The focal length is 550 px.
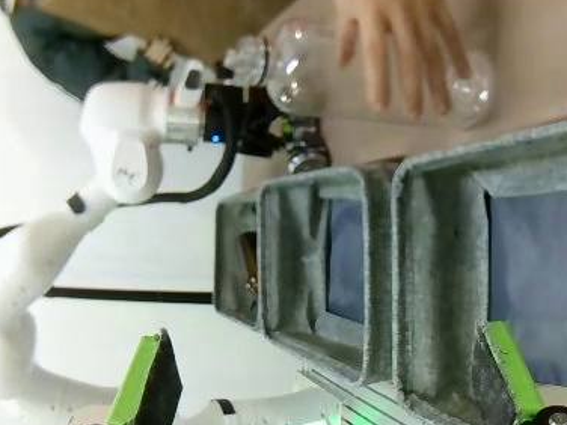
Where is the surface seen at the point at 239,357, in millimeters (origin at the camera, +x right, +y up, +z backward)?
(-138, -445, -1642)

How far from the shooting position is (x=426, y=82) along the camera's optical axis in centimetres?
43.4

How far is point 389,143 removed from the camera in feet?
2.142

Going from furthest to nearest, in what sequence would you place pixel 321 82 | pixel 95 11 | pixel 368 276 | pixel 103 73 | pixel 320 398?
pixel 103 73
pixel 95 11
pixel 320 398
pixel 368 276
pixel 321 82

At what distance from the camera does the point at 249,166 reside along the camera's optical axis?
3.886 ft

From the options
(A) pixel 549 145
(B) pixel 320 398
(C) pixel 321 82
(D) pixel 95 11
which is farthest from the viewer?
(D) pixel 95 11

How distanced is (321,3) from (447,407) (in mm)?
671

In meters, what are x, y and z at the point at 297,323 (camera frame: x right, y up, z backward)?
(0.020, -0.157, -0.770)

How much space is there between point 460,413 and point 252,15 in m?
1.099

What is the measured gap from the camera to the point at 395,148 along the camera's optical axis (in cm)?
63.8

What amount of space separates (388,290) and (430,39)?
227mm

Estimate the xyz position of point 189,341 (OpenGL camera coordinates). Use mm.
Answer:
(-281, -384, -1596)

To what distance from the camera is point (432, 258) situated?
46.7 cm

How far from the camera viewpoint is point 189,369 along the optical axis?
161.5cm

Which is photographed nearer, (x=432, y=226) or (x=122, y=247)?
(x=432, y=226)

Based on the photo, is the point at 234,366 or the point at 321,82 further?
the point at 234,366

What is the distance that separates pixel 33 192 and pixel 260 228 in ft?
3.157

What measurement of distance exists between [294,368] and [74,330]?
686mm

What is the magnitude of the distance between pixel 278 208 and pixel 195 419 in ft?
1.594

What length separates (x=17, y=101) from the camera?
1.426 metres

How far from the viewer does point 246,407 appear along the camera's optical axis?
1033mm

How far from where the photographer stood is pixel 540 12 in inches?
16.34
